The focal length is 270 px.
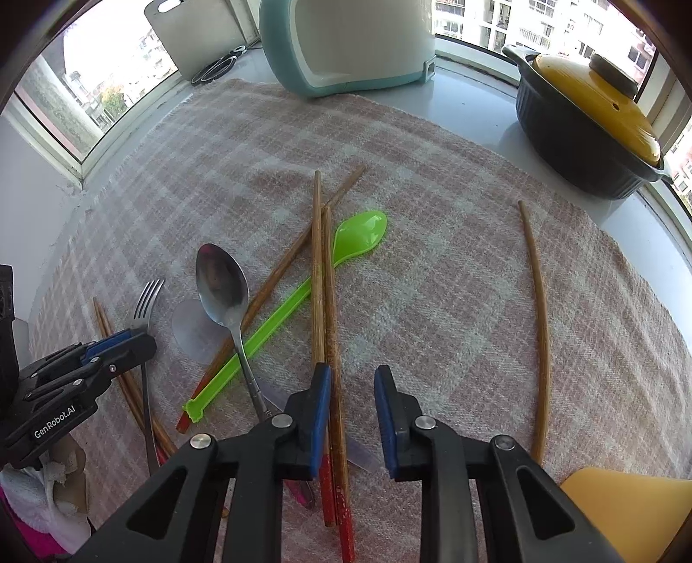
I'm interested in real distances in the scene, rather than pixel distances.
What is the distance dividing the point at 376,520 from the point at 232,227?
21.2 centimetres

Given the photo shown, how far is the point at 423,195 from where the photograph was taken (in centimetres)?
16.3

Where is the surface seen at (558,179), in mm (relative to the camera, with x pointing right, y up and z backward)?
(183, 106, -159)

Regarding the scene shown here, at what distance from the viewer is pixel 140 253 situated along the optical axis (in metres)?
0.185

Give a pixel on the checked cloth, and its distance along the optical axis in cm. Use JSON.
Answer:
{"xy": [432, 281], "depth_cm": 14.6}

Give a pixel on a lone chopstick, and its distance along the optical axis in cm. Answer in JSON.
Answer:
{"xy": [538, 303], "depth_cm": 13.0}

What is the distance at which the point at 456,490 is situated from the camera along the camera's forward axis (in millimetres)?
49

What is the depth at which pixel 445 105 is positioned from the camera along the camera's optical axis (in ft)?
0.641

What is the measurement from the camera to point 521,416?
0.117 meters

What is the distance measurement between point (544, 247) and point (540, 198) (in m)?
0.046

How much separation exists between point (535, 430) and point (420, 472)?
10.2 cm

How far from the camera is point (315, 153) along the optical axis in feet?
0.608

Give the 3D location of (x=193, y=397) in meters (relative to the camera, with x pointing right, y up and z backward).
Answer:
(-0.096, -0.060, -0.138)

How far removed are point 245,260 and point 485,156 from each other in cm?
19.6

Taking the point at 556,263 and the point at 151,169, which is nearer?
the point at 556,263

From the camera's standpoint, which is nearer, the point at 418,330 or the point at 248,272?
the point at 418,330

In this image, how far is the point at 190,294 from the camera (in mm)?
164

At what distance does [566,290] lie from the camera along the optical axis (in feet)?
0.433

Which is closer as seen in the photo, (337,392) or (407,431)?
(407,431)
